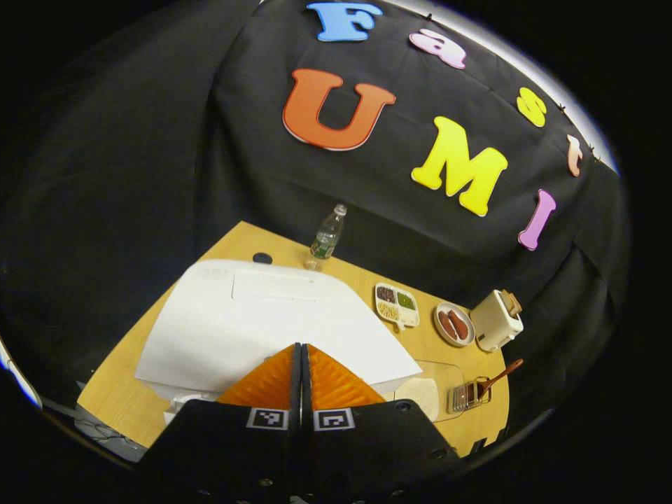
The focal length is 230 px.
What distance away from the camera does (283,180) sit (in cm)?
61.1

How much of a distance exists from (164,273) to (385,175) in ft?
2.795

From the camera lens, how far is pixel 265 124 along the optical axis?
1.715ft

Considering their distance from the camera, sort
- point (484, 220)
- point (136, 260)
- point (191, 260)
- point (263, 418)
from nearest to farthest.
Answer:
point (263, 418) → point (136, 260) → point (484, 220) → point (191, 260)

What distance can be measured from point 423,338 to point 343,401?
0.506 meters

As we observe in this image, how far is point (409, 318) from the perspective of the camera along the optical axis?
1.740 ft

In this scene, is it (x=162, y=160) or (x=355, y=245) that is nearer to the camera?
(x=162, y=160)

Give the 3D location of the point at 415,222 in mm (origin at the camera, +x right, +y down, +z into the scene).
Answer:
(259, -108, 687)

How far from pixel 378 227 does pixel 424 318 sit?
344 millimetres

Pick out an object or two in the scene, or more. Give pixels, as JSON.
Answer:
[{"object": "rice cooker", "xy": [260, 322]}]

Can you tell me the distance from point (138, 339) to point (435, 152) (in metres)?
0.873

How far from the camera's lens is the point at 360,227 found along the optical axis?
69.7 cm

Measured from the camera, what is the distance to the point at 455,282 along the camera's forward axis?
0.821 meters

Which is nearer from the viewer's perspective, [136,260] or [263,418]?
[263,418]

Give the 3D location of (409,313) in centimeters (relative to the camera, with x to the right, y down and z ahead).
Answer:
(19.9, 18.1, 55.0)

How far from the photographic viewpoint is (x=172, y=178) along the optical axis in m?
0.499

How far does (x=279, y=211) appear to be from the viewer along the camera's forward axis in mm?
661

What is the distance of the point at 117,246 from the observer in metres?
0.411
